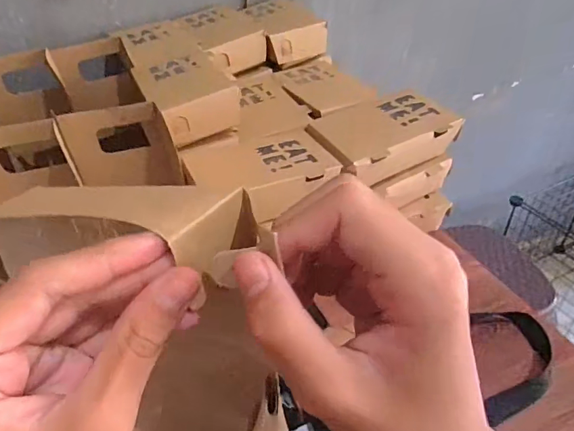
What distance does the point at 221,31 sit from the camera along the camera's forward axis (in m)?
0.629

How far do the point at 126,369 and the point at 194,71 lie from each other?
0.430 metres

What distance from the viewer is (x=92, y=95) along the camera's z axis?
0.588m

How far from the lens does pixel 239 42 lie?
0.606 meters

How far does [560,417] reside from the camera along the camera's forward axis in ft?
1.353

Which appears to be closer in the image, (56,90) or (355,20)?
(56,90)

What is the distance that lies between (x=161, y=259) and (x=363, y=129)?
1.237 ft

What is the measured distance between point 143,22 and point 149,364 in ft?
2.108

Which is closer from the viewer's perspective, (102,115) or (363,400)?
(363,400)

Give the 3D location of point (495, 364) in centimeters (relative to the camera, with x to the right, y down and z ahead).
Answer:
(20.4, 14.6, 45.4)

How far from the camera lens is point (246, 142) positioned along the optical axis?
495mm

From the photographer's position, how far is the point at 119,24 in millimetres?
663

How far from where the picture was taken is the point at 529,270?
946 millimetres

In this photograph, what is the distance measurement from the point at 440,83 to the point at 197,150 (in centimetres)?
80.4

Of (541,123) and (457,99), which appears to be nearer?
(457,99)

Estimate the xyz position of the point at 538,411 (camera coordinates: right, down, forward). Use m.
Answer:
(0.226, 0.176, 0.419)

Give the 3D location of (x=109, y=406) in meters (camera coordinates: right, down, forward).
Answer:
(-0.056, 0.060, 0.140)

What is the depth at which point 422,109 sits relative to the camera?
0.514 metres

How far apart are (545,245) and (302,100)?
1.347m

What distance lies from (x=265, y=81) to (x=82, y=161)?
0.273 m

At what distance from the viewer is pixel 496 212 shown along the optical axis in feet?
4.960

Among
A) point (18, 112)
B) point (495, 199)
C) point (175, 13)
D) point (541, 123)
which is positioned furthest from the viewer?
point (495, 199)

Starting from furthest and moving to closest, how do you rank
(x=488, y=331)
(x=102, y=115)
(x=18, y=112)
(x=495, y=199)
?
(x=495, y=199), (x=18, y=112), (x=488, y=331), (x=102, y=115)
